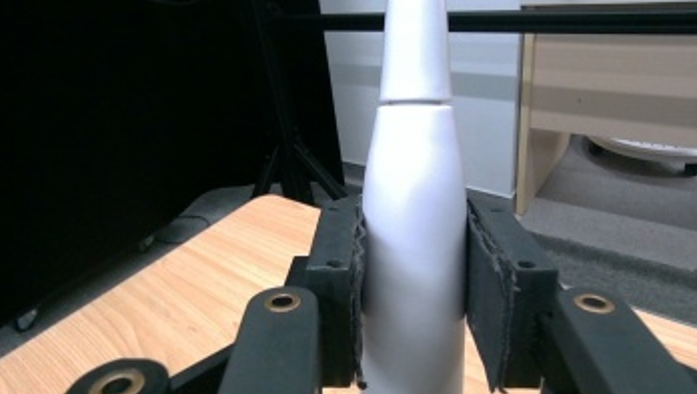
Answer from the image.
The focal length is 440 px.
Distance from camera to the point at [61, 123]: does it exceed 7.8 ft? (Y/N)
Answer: N
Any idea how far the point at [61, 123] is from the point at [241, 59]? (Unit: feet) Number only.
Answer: 1.8
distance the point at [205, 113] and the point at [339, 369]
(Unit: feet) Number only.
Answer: 4.7
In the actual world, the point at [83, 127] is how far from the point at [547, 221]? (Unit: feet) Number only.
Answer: 4.5
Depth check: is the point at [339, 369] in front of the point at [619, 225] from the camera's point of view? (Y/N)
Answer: Y
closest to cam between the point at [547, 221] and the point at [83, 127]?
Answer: point at [83, 127]
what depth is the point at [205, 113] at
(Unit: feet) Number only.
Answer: 4.6
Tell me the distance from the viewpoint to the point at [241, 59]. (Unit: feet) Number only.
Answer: 4.8
